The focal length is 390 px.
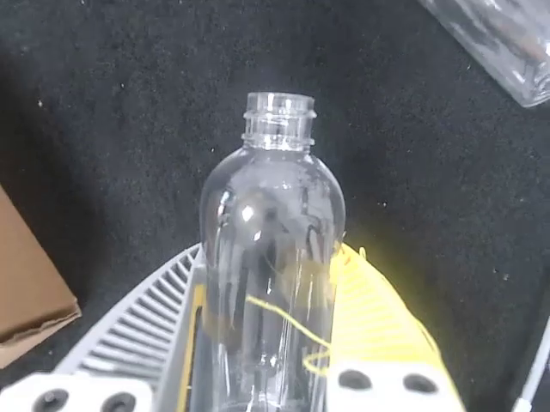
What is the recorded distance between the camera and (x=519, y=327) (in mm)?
156

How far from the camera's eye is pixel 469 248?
16.1cm

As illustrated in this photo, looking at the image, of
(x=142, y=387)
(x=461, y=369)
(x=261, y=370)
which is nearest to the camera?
(x=142, y=387)

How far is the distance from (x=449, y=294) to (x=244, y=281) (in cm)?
9.8

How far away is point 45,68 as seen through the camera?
0.570ft

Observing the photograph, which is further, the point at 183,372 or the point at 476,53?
the point at 476,53

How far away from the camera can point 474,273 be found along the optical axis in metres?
0.160

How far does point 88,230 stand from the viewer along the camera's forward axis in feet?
0.536

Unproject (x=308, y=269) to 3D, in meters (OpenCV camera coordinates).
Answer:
(0.012, 0.018, 0.105)

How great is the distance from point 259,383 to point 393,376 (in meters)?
0.042

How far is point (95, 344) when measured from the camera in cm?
8.6

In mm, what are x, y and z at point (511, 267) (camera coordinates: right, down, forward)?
(100, 27, 160)

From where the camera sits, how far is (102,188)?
0.544 feet

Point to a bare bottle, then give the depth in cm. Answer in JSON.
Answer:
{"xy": [273, 215], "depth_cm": 10.4}

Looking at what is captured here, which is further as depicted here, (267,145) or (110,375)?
(267,145)

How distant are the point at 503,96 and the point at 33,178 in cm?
20.5

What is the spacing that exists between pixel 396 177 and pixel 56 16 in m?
0.167

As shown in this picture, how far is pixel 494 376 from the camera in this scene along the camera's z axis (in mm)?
154
